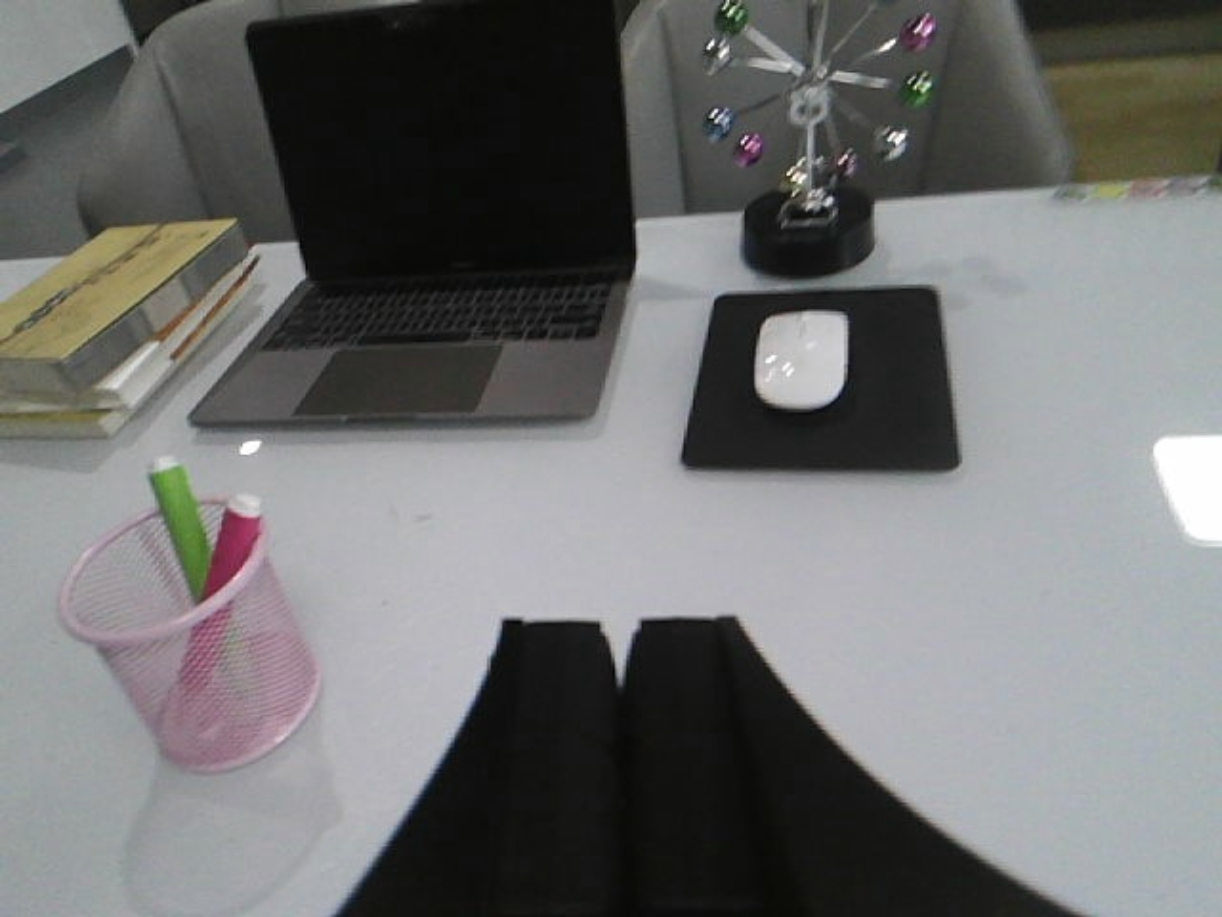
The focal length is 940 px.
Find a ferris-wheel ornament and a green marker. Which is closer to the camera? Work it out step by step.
Ferris-wheel ornament: at (812, 228), depth ≈ 73.7 cm
Green marker: at (167, 476), depth ≈ 43.9 cm
Compare the depths: 43.9 < 73.7
Closer to the camera: green marker
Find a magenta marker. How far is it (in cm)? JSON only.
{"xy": [243, 514], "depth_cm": 41.5}
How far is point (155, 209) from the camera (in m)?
1.16
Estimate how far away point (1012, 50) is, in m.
0.84
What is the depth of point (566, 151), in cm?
74.8
